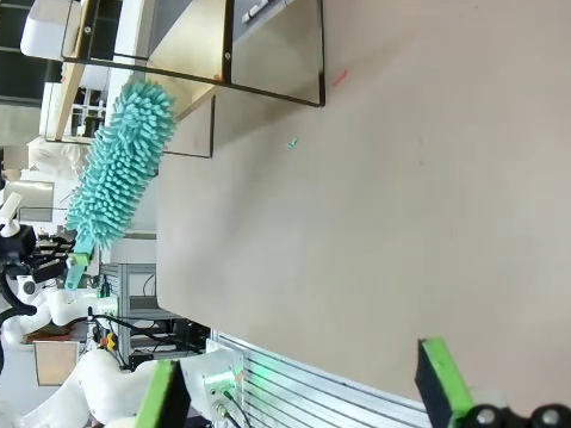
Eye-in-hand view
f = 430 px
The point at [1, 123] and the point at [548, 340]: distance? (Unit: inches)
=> 256.4 in
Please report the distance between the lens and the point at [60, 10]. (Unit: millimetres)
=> 441 mm
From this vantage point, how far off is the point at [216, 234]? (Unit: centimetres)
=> 89.2 cm
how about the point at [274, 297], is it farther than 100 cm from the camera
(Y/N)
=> N
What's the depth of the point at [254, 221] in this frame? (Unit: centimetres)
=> 75.9 cm
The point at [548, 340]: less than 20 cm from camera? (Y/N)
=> N
